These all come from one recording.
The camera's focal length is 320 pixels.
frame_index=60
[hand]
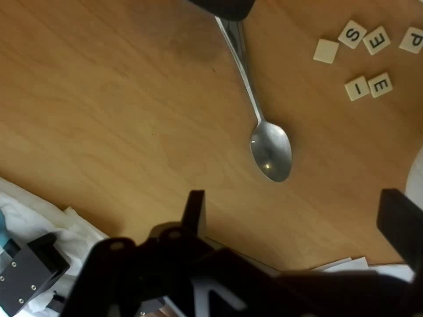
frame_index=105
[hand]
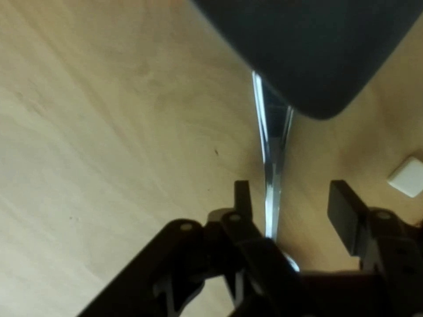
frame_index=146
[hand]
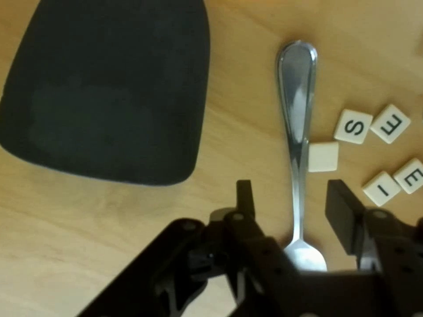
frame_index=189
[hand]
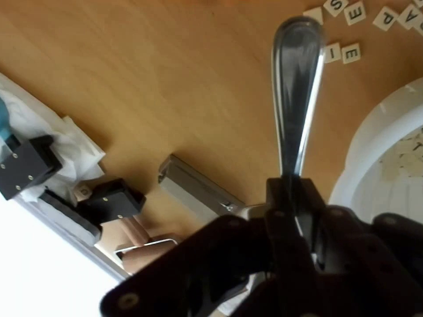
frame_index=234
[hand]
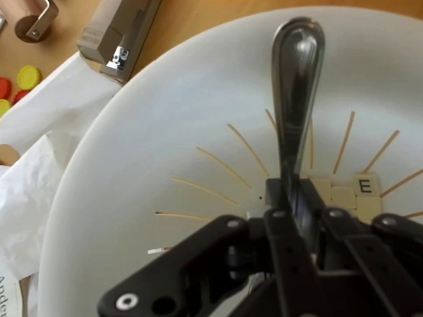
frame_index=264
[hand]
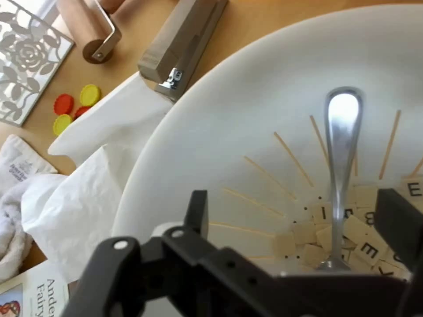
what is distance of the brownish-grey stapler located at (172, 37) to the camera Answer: 37.3 centimetres
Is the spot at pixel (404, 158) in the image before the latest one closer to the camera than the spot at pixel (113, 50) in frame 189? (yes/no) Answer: yes
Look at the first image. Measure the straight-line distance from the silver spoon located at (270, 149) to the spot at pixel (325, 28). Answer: 12.5 centimetres
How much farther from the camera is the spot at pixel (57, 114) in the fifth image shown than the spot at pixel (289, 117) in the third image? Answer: 20.9 centimetres
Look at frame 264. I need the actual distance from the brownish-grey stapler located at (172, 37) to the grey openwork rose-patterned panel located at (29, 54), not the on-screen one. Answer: 26.4 centimetres
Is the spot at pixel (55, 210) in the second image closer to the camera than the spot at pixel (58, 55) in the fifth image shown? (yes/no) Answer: yes
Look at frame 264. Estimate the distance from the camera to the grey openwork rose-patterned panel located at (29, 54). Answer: 50.6 centimetres
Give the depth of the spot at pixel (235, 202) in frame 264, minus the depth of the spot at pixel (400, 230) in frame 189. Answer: 14.4 centimetres
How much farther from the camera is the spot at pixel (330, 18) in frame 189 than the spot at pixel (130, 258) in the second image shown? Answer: 12.8 centimetres
